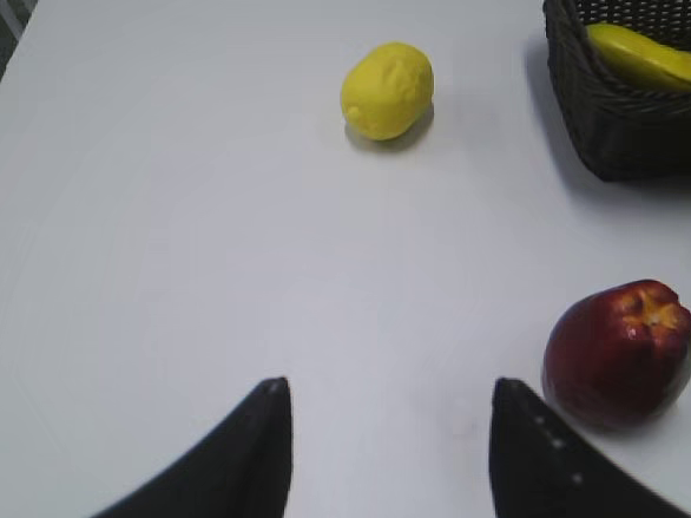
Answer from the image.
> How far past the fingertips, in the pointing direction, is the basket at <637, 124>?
approximately 10 inches
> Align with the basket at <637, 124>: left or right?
right
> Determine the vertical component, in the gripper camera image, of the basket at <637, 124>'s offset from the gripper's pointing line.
up 1 inch
